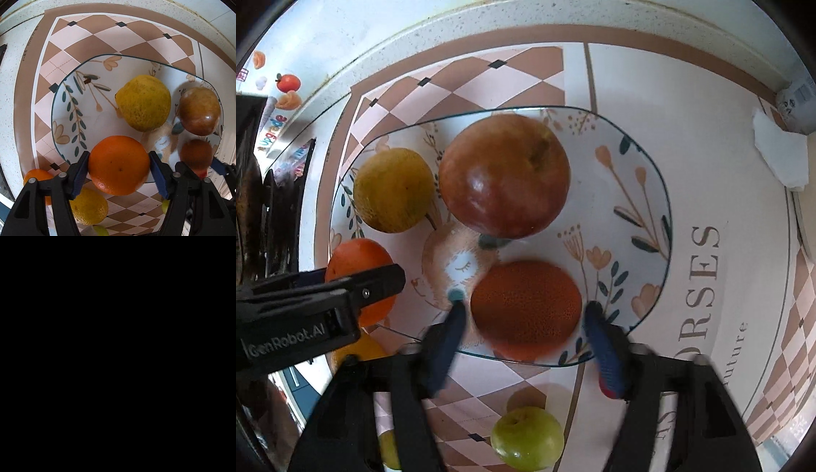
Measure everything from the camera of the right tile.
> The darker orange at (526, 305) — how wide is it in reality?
5.2 centimeters.
